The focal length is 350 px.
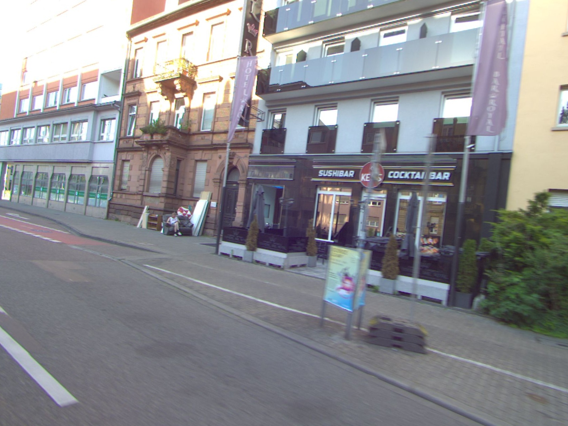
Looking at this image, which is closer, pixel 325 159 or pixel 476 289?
pixel 476 289

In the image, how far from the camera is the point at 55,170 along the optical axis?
31165mm

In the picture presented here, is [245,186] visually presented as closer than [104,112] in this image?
Yes

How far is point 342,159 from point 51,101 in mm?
31494

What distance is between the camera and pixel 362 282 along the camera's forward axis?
5.31m

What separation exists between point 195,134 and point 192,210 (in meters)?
4.26

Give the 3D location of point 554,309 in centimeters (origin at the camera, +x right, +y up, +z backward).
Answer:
(561, -193, -703)

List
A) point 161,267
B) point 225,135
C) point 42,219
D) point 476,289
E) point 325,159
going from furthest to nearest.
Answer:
point 42,219 > point 225,135 > point 325,159 > point 161,267 > point 476,289

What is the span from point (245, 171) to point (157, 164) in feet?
21.3

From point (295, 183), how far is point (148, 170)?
10.2m

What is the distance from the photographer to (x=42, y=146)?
32.2m

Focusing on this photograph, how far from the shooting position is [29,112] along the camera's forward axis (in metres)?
35.7

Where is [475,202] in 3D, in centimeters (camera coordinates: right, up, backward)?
(644, 34, -1158)

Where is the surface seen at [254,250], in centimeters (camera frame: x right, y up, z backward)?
(-100, -122, -1176)

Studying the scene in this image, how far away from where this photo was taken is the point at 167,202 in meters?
19.9

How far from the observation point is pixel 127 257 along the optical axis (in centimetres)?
1021

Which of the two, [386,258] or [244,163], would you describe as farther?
[244,163]

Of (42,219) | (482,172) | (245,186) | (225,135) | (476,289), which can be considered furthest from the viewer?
(42,219)

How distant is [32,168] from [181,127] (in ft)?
74.9

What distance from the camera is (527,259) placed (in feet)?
23.4

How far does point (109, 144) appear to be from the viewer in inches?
1022

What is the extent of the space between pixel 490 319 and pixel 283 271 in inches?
218

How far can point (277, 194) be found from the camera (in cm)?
1871
